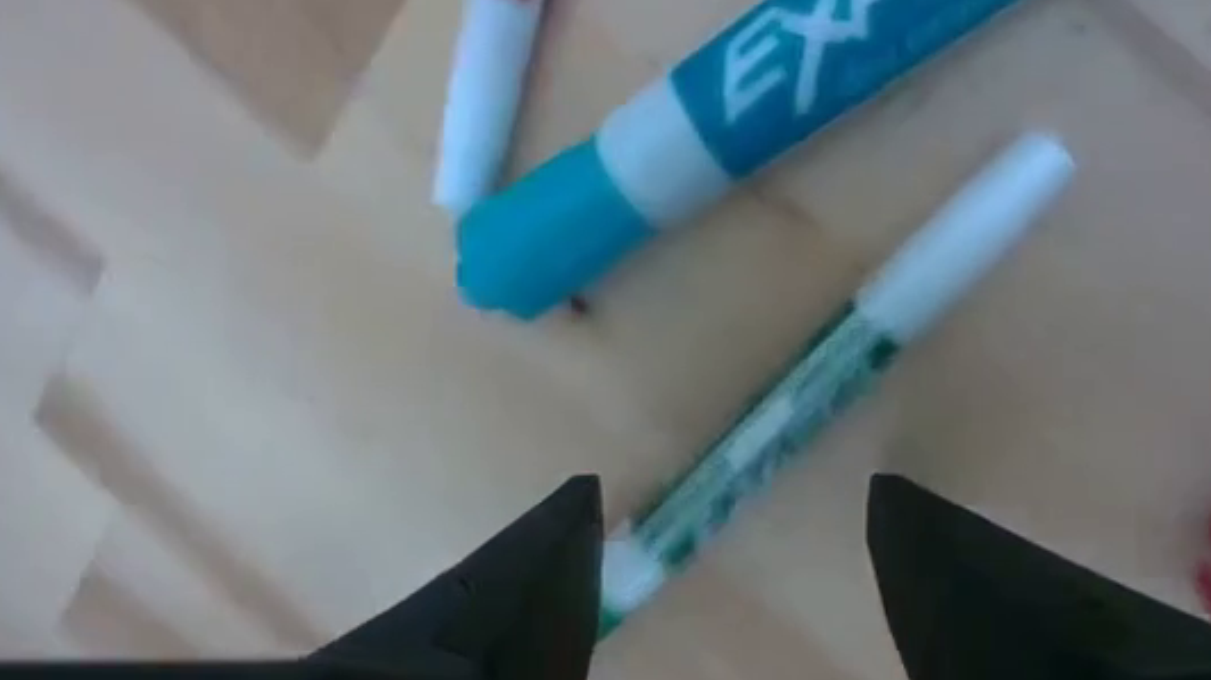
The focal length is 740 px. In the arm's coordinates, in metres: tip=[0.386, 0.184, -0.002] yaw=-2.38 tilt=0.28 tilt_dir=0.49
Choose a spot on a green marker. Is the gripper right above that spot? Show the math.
Green marker: pixel (834, 403)
Spot straight below the gripper: (736, 496)
Offset right in the picture: about 0.014 m
Offset up in the picture: about 0.016 m
Picture right, in the arm's axes = (cos(yaw), sin(yaw)) = (cos(-2.38), sin(-2.38)) = (-0.724, -0.690)
Picture up, in the arm's axes = (-sin(yaw), cos(yaw)) = (0.690, -0.724)
Move = offset right * picture right + offset up * picture up = 0.014 * (-0.724, -0.690) + 0.016 * (0.690, -0.724) = (0.001, -0.021) m
Goal = tip + move = (0.386, 0.184) + (0.001, -0.021) = (0.387, 0.163) m
Distance to move = sqrt(0.001^2 + (-0.021)^2) = 0.021 m
Lined up (within 0.02 m)? 0.021 >= 0.02, so no
